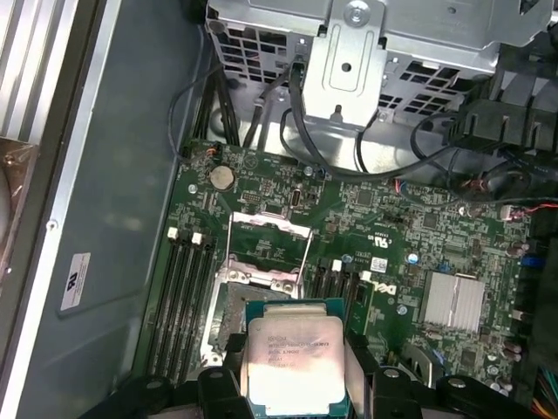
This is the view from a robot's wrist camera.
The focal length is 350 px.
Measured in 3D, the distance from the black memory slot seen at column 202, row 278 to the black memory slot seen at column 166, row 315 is 4.5 centimetres.
